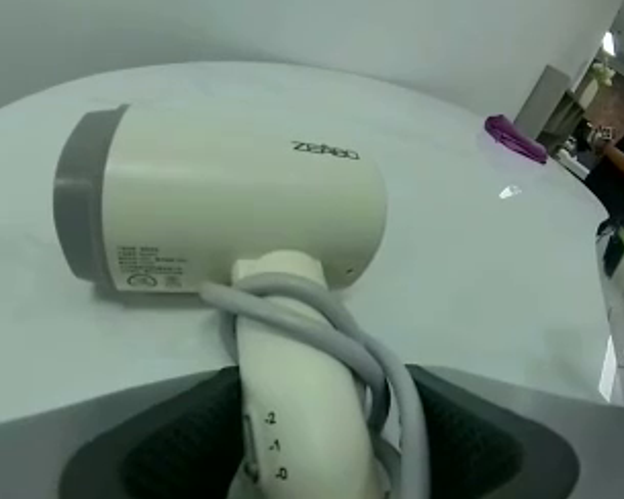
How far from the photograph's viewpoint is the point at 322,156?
111 mm

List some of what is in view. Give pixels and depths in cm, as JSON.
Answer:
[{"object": "handle", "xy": [309, 452], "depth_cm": 7.3}, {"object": "hair dryer", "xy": [215, 207], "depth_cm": 9.7}]

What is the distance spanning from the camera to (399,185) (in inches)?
11.15

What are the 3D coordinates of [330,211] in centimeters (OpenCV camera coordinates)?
(0.6, -1.3, 10.8)

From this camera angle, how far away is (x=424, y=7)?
53.4 centimetres

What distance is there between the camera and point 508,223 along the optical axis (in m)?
0.303

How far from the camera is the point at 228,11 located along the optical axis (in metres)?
0.370

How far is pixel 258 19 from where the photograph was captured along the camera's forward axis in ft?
1.319

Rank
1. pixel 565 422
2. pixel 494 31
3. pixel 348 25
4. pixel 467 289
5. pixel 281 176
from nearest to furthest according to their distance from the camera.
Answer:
pixel 281 176 → pixel 565 422 → pixel 467 289 → pixel 348 25 → pixel 494 31

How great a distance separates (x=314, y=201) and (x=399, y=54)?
2.249ft

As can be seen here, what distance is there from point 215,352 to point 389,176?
0.756 feet

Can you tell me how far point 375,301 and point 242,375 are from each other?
0.326 feet

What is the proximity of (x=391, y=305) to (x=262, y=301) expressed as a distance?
10.0 cm

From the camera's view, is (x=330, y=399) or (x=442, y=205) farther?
(x=442, y=205)

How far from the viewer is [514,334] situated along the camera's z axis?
0.605 feet

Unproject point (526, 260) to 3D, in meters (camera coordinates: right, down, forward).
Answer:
(0.205, 0.014, 0.259)

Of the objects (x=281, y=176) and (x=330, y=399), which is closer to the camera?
(x=330, y=399)

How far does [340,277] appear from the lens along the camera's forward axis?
0.118 m
